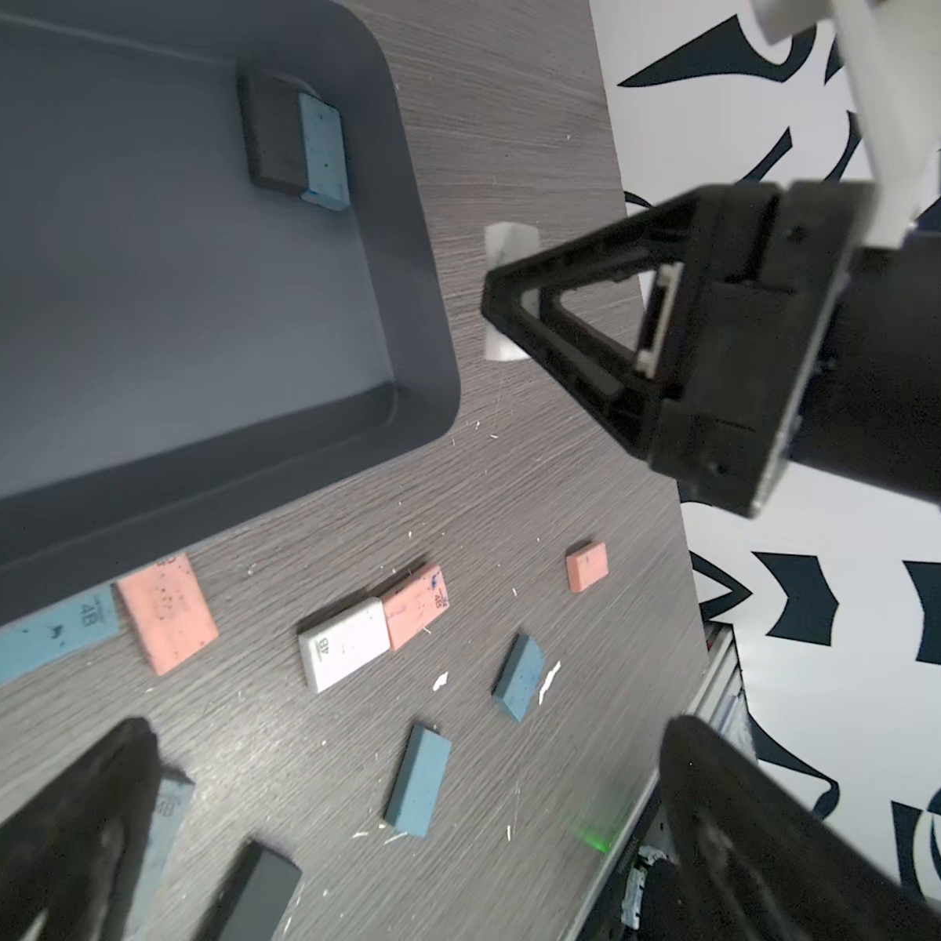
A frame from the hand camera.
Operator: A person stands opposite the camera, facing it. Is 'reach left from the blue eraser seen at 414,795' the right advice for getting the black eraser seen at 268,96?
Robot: No
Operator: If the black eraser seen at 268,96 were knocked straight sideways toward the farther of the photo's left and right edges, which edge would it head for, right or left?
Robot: Right
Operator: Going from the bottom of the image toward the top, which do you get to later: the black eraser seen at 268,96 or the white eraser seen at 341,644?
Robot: The black eraser
